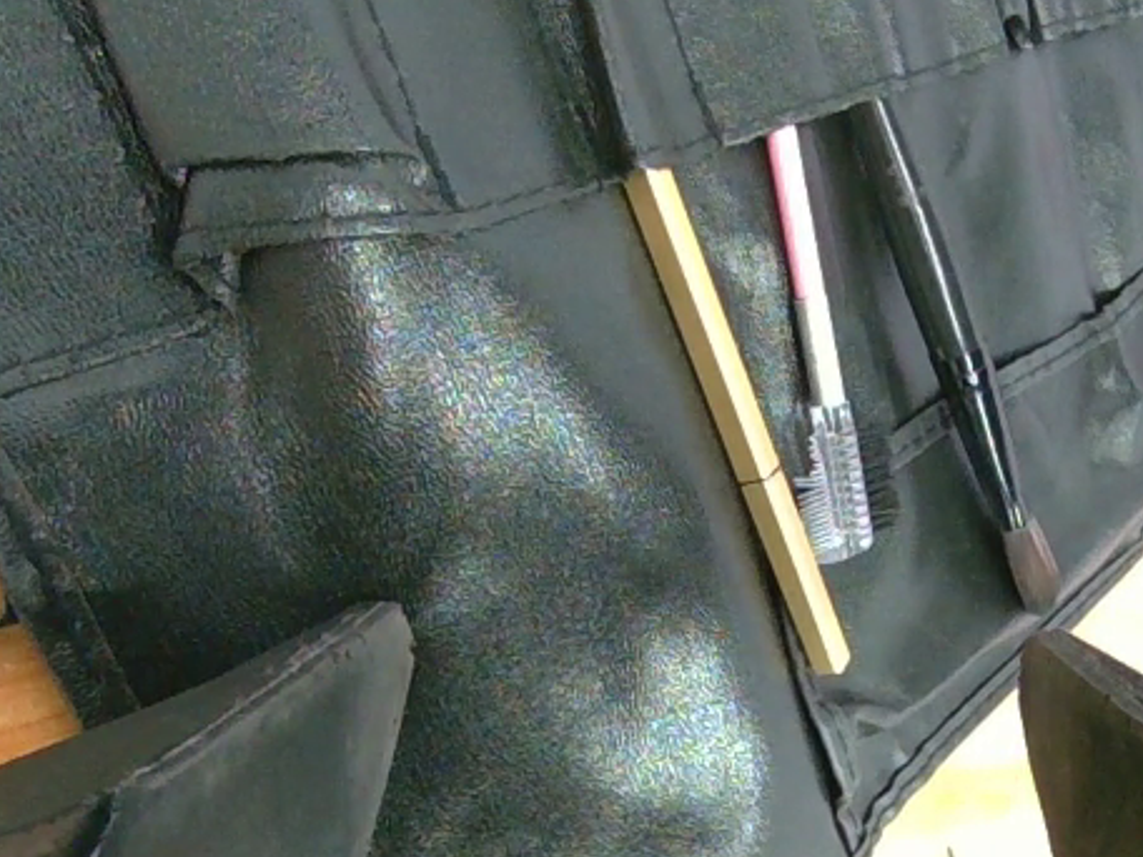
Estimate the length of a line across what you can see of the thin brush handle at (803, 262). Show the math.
Real size ≈ 5.0 cm
Endpoints: (780, 130), (829, 403)
Size in the image = √((829 - 780)² + (403 - 130)²) = 277 px
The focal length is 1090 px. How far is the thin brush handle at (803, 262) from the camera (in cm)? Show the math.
Distance = focal length × real size / size in the image = 1090 × 5.0 / 277 = 19.7 cm
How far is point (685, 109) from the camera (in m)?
0.18
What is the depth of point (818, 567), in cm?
20.0
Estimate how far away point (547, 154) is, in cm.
16.4
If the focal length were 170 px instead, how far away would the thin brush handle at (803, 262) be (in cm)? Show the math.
Distance = focal length × real size / size in the image = 170 × 5.0 / 277 = 3.1 cm
